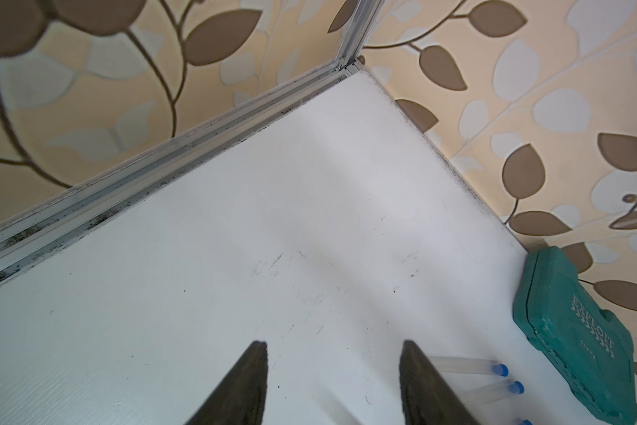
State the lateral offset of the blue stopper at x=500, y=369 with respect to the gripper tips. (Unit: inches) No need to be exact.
Estimate: 10 in to the right.
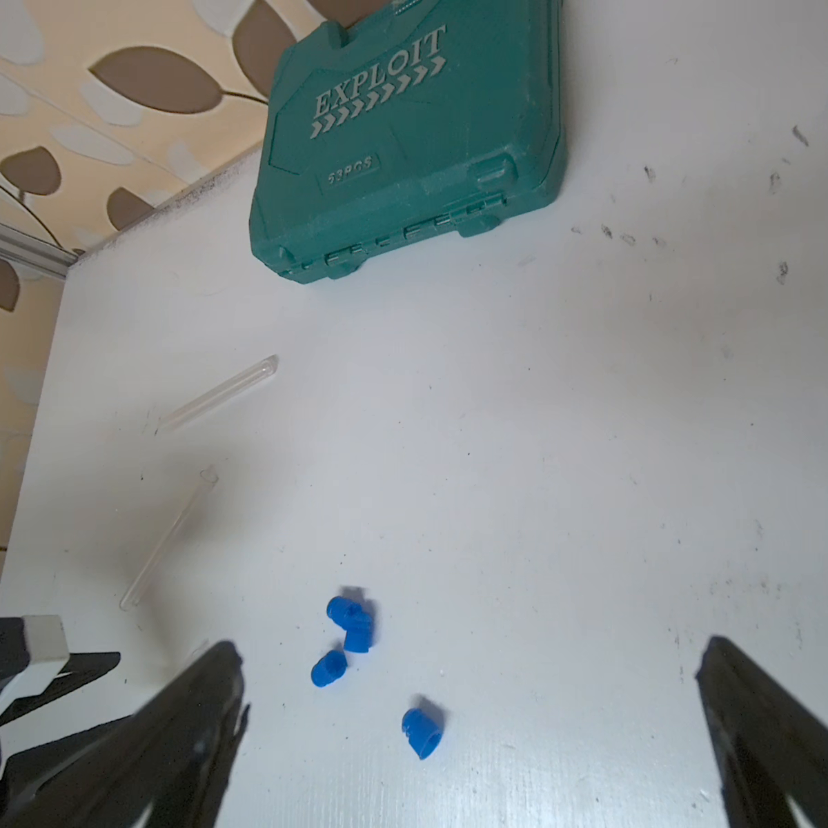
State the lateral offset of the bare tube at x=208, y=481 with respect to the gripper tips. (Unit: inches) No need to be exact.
Estimate: 9 in to the left.
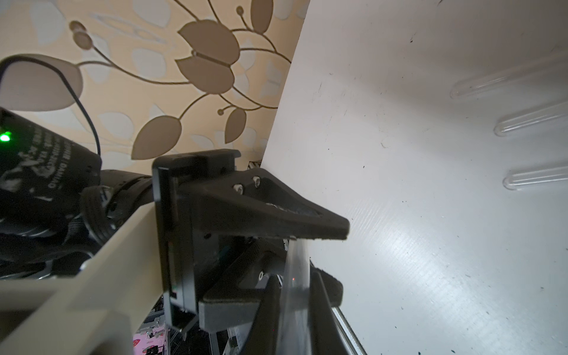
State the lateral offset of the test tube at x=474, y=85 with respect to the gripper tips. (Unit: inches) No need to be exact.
Estimate: 8 in to the right.
